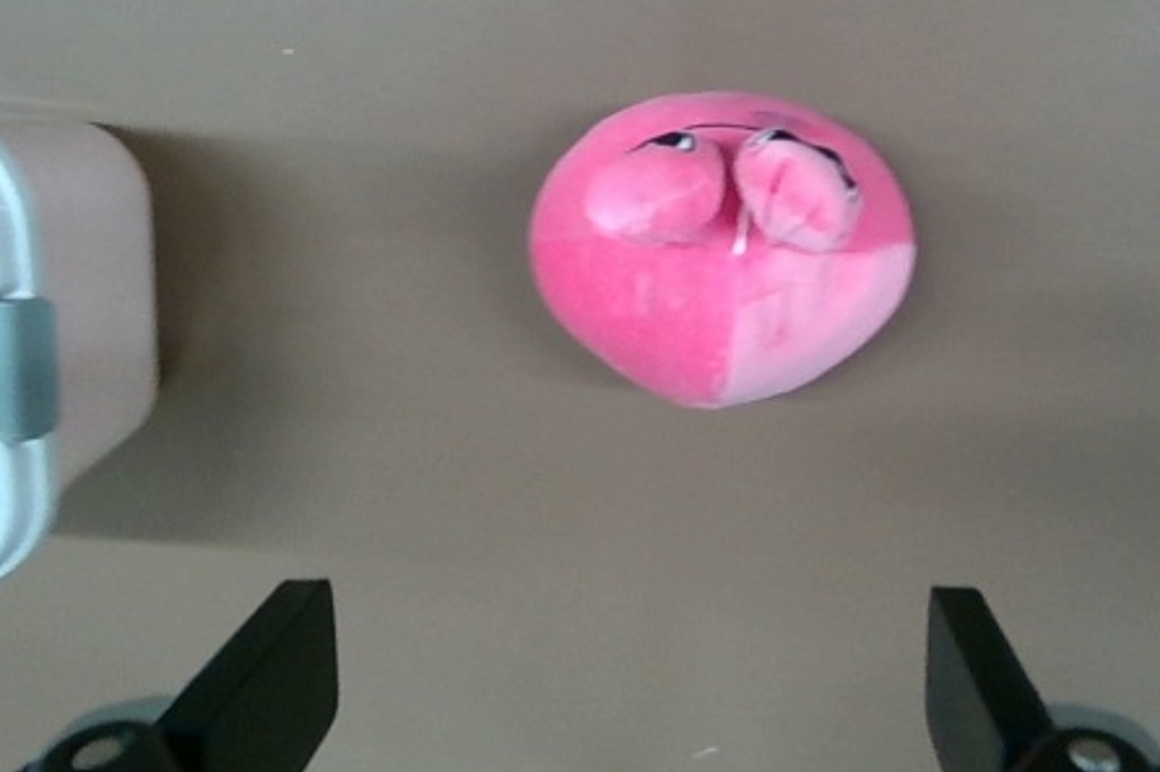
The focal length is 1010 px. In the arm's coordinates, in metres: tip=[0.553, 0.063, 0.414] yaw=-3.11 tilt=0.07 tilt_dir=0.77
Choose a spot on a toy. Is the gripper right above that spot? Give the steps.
Toy: pixel (721, 240)
Where the gripper would land: (711, 278)
Gap right in the image ~ 0.005 m
Gap up in the image ~ 0.017 m
Image right, in the arm's axes = (cos(yaw), sin(yaw)) = (cos(-3.11), sin(-3.11)) = (-1.000, -0.032)
Image up, in the arm's axes = (-sin(yaw), cos(yaw)) = (0.032, -1.000)
Move = gap right * image right + gap up * image up = 0.005 * (-1.000, -0.032) + 0.017 * (0.032, -1.000) = (-0.004, -0.017) m
Target = tip + move = (0.553, 0.063) + (-0.004, -0.017) = (0.549, 0.046) m
Length of the move = sqrt((-0.004)**2 + (-0.017)**2) = 0.017 m
Lined up (within 0.02 m)? 0.017 < 0.02, so yes
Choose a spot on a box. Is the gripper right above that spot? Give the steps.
Box: pixel (11, 230)
Where the gripper would land: (711, 278)
Gap right in the image ~ -0.308 m
Gap up in the image ~ 0.025 m
Image right, in the arm's axes = (cos(yaw), sin(yaw)) = (cos(-3.11), sin(-3.11)) = (-1.000, -0.032)
Image up, in the arm's axes = (-sin(yaw), cos(yaw)) = (0.032, -1.000)
Move = gap right * image right + gap up * image up = -0.308 * (-1.000, -0.032) + 0.025 * (0.032, -1.000) = (0.309, -0.015) m
Target = tip + move = (0.553, 0.063) + (0.309, -0.015) = (0.862, 0.048) m
Length of the move = sqrt(0.309**2 + (-0.015)**2) = 0.309 m
Lined up (within 0.02 m)? 0.309 >= 0.02, so no
